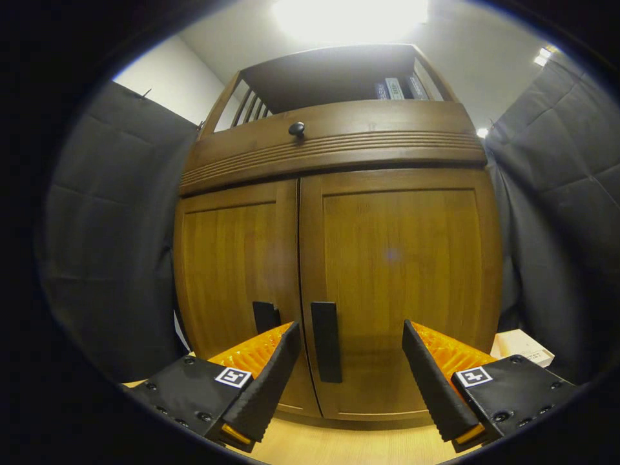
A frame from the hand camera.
Depth of the point at (392, 116) from the viewer?

257 mm.

distance camera the brown wooden shoe cabinet at pixel (338, 148)

270 mm.

Could you estimate how far the dark knob at pixel (296, 128) is from the camera?

281 mm.

Please compute the straight-line distance between the dark knob at pixel (296, 128) and the brown wooden shoe cabinet at pixel (338, 148).

77 mm.

